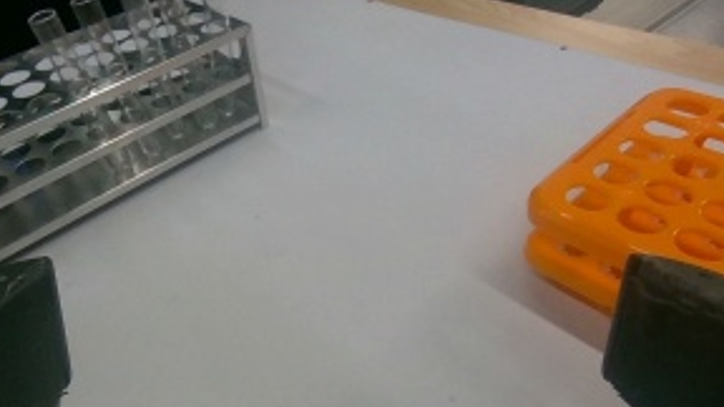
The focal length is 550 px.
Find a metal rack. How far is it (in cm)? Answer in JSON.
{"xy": [99, 134], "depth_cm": 33.0}
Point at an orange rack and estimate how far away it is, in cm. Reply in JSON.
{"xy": [695, 187], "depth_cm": 22.4}
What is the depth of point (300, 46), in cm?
47.9
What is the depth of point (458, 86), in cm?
39.8
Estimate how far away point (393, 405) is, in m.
0.23
